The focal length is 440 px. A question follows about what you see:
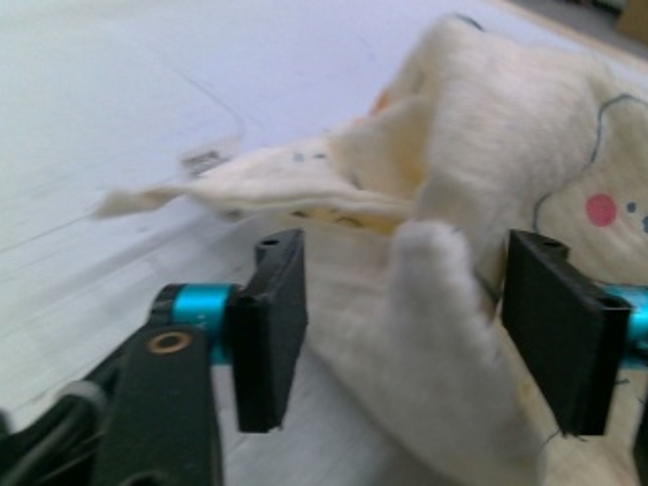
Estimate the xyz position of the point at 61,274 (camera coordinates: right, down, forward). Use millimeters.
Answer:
(-87, 11, 155)

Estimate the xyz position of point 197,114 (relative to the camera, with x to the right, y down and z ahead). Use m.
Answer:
(-0.063, -0.065, 0.227)

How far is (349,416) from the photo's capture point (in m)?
0.13

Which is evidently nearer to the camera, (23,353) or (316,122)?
(23,353)

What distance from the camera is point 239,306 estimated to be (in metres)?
0.07

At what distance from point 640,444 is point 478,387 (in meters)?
0.03

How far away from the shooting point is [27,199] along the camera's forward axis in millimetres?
176

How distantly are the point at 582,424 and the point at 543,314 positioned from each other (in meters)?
0.02

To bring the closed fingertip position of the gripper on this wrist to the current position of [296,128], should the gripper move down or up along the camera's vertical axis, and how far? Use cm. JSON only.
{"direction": "up", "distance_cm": 6.7}

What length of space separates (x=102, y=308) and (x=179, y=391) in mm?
104

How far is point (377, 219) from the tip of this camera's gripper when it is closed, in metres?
0.03

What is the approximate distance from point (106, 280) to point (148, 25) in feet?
0.67

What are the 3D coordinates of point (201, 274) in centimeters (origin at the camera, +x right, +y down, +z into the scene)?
(-4.3, 1.1, 16.1)

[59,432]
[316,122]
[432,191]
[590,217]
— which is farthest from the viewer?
[316,122]

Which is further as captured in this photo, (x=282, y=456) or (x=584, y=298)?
(x=282, y=456)

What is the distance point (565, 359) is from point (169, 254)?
0.444 ft

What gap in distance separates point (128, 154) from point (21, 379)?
4.09 inches

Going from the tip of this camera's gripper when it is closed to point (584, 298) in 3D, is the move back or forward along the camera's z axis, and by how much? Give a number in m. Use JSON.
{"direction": "back", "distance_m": 0.043}

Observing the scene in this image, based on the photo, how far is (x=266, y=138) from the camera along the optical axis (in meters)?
0.22

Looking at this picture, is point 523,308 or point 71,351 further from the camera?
point 71,351

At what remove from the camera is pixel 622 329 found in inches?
2.54

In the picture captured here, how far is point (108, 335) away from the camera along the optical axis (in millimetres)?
142

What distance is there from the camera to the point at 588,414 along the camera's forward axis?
0.228 feet

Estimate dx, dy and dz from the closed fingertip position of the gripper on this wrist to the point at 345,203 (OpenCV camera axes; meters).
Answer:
(-0.013, -0.020, 0.028)

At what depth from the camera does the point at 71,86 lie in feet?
0.75

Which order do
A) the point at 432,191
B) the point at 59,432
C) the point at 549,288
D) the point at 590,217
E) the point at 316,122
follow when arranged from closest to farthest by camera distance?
the point at 59,432 → the point at 549,288 → the point at 432,191 → the point at 590,217 → the point at 316,122

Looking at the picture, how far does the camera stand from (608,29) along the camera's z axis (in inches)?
95.37
